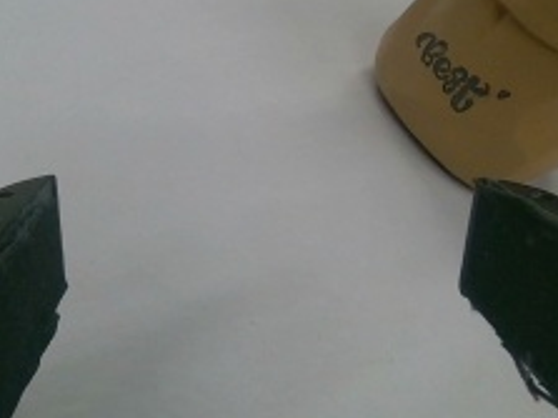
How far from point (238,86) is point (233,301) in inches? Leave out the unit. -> 3.6
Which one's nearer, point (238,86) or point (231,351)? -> point (231,351)
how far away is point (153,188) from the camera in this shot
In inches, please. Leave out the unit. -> 6.5
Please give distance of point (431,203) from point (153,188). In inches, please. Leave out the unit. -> 3.9
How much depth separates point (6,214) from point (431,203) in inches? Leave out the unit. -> 4.9
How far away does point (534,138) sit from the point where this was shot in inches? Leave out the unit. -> 7.3
